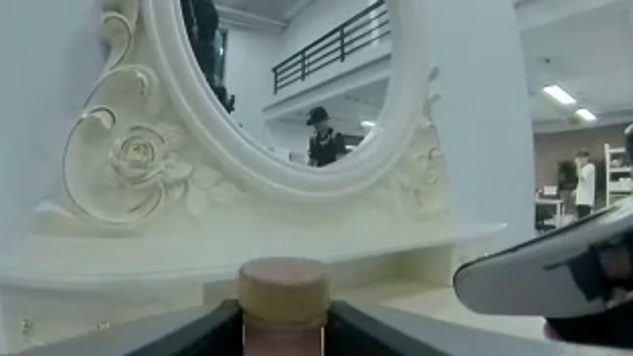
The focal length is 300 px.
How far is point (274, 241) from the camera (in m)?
0.389
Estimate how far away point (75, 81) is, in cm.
33.2
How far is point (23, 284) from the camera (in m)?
0.177
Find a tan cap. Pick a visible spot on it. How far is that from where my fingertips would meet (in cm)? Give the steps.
Where the fingertips would meet: at (304, 294), depth ≈ 11.0 cm
Tan cap: at (286, 288), depth ≈ 9.8 cm
Ahead = object depth − fingertip depth = 9.8 − 11.0 = -1.2 cm
Right of the fingertips ≈ -0.7 cm
Down from the fingertips ≈ -0.8 cm
Total distance = √(ahead² + right² + down²) = √((-1.2)² + (-0.7)² + (-0.8)²) = 1.6 cm
